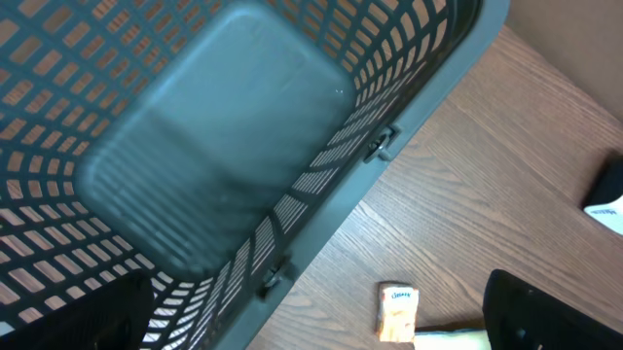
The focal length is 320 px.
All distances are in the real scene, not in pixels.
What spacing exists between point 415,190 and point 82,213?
454 mm

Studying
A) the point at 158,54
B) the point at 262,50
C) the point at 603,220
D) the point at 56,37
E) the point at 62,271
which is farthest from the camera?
the point at 603,220

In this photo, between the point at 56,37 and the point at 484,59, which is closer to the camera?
the point at 56,37

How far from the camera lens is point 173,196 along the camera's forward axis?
0.435 meters

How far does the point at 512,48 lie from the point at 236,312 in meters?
0.578

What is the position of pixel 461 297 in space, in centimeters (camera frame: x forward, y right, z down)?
(47.5, 22.5, 18.3)

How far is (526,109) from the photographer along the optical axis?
507mm

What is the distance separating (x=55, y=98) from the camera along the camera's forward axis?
0.313m

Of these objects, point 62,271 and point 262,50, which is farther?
point 262,50

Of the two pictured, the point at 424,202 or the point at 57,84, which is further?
the point at 424,202

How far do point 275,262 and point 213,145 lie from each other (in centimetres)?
30.4

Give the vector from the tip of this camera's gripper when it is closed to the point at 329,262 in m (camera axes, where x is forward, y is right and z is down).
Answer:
(0.366, 0.025, 0.093)

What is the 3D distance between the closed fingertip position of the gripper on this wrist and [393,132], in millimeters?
119

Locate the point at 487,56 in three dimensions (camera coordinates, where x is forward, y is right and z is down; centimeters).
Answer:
(50.7, 28.2, -19.3)

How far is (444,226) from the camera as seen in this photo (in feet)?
1.576

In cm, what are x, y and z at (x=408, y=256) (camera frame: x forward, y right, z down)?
(47.2, 14.2, 12.0)

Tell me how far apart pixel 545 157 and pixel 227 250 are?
20.26 inches

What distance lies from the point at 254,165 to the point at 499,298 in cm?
38.8

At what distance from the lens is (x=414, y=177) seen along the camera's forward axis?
48.1cm

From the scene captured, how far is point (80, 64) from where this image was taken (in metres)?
0.307

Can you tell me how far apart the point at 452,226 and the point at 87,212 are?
1.676ft

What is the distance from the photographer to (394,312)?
43.6 cm

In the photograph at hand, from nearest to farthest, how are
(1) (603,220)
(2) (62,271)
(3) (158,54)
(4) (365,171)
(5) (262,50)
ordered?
(4) (365,171)
(2) (62,271)
(3) (158,54)
(5) (262,50)
(1) (603,220)

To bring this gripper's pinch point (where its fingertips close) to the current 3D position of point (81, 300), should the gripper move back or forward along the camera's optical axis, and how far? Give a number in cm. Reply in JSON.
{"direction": "back", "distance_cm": 2.4}

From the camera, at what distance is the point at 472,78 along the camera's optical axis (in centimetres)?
50.2

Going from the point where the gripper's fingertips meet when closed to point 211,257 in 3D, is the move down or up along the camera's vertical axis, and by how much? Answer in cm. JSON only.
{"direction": "down", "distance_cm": 7.9}

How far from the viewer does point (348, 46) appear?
1.278 ft
